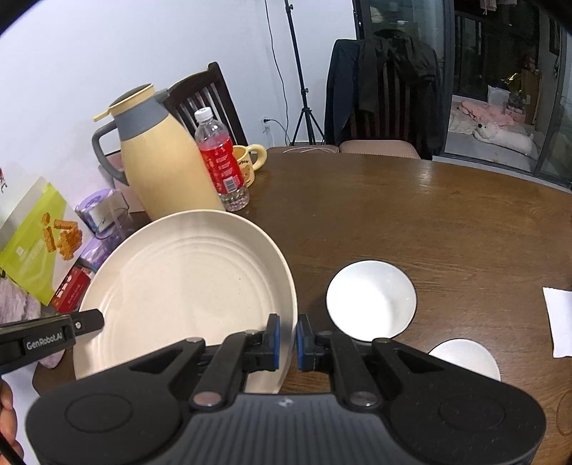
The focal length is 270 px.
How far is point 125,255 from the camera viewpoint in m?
0.202

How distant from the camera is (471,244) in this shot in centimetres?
40.3

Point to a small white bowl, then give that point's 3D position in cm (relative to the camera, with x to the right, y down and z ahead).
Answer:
(371, 298), at (12.0, 5.8, 35.9)

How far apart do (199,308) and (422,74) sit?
1.164 meters

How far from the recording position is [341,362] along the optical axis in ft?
0.242

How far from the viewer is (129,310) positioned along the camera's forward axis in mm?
189

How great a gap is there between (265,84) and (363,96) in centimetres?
77.9

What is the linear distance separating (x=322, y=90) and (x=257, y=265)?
1703 mm

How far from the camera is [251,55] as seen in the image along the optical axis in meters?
1.213

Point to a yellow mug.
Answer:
(250, 165)

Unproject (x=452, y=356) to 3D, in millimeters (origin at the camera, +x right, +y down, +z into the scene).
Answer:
(204, 121, 264)

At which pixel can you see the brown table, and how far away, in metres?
(410, 214), 0.471 metres

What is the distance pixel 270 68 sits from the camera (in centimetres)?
138.7

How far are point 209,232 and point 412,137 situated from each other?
1269 millimetres

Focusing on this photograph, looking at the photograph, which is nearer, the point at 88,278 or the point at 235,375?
the point at 235,375

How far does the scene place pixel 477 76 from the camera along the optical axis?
88.48 inches

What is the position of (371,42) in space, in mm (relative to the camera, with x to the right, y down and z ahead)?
(361, -919, 809)

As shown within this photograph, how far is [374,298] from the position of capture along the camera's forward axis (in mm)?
359

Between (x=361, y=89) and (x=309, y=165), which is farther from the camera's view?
(x=361, y=89)

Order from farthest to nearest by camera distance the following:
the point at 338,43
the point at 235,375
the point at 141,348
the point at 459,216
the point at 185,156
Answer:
the point at 338,43 → the point at 459,216 → the point at 185,156 → the point at 141,348 → the point at 235,375
